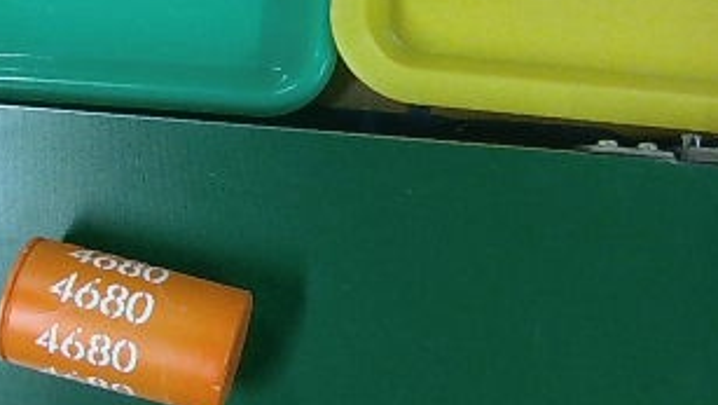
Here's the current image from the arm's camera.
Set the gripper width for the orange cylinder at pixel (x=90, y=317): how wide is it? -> 46 mm
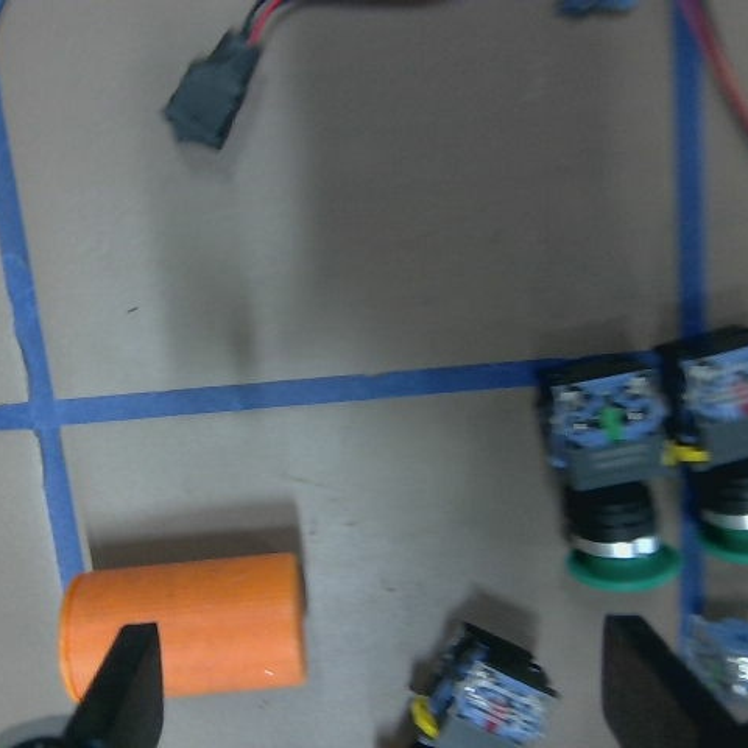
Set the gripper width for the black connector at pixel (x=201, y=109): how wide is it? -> 20 mm
